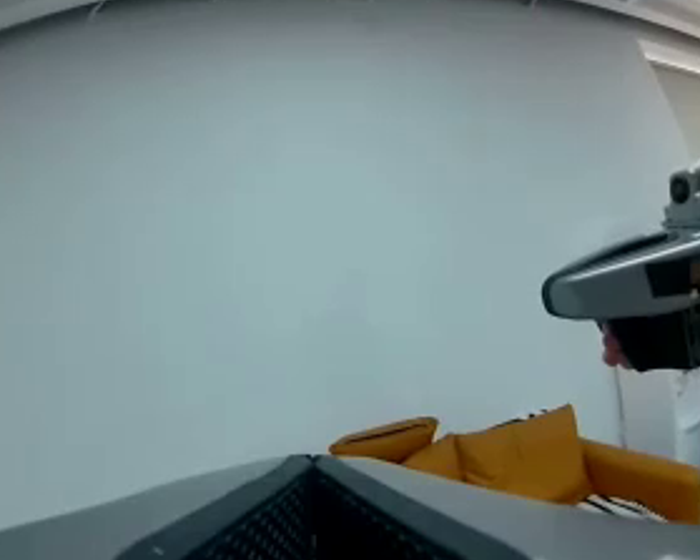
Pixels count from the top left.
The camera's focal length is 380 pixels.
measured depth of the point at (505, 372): 1.5 m
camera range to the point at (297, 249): 1.4 m
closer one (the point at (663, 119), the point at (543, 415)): the point at (543, 415)
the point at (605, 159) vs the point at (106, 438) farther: the point at (605, 159)
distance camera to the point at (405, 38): 1.7 m
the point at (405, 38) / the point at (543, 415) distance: 1.8 m
